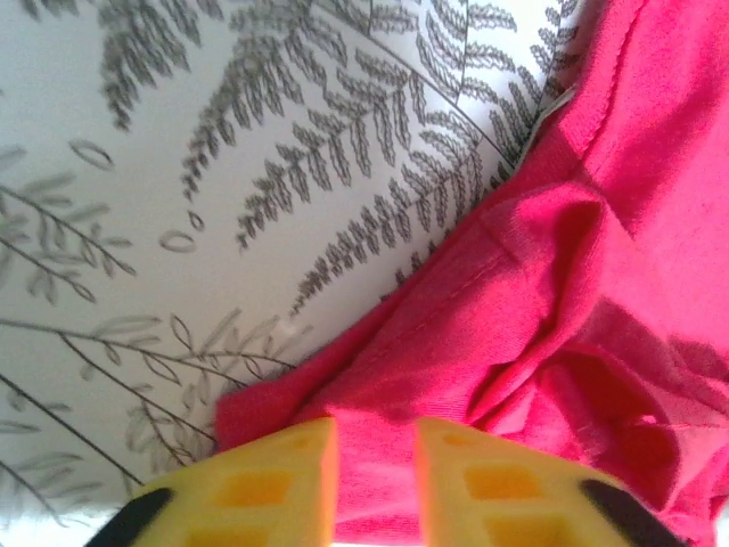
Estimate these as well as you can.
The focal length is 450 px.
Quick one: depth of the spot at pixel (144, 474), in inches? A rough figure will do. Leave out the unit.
3

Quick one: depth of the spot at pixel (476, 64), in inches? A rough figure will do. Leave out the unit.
4

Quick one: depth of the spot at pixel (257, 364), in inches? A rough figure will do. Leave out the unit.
3

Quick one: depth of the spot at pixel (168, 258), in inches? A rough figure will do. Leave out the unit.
3

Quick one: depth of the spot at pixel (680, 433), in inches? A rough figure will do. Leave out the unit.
4

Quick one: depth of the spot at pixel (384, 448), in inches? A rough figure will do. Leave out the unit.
4

